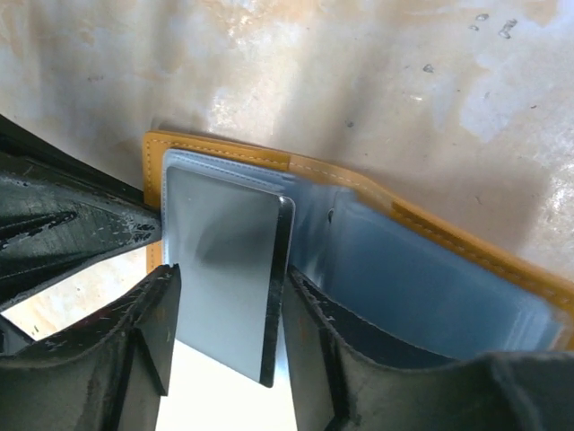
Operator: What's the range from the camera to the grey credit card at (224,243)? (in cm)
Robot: 14.3 cm
